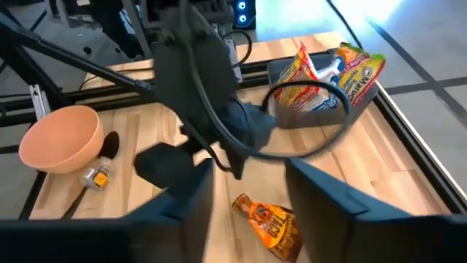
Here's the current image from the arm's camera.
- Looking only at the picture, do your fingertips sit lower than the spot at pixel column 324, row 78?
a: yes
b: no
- a
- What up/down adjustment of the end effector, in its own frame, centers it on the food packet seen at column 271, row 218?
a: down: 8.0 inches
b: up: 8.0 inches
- a
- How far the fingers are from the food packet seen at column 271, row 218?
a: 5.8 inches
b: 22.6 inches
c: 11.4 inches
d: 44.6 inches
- c
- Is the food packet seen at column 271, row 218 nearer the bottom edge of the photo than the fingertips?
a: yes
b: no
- a
